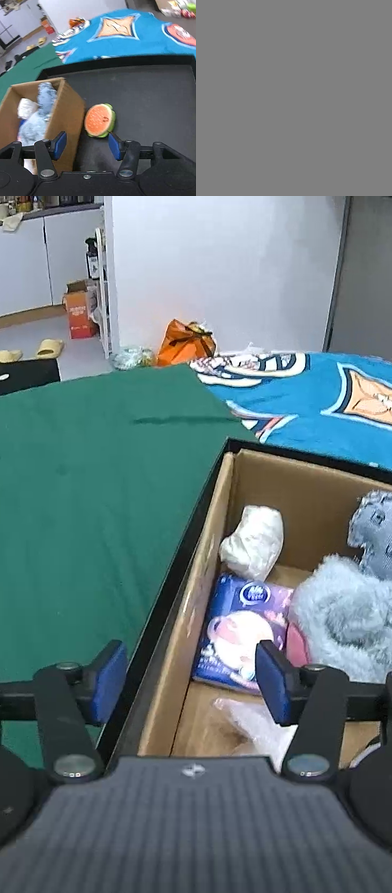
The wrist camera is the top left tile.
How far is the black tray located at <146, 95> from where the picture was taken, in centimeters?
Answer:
about 24.1 cm
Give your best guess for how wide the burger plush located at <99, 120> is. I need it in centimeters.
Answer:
about 5.4 cm
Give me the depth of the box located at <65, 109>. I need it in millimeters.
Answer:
about 196 mm
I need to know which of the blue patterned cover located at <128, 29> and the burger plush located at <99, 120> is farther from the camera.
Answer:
the blue patterned cover
